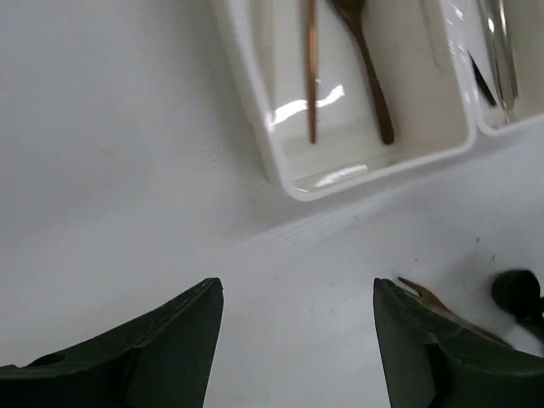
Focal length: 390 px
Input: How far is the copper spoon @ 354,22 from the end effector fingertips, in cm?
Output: Approximately 26.9 cm.
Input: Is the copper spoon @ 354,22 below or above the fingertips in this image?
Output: Above.
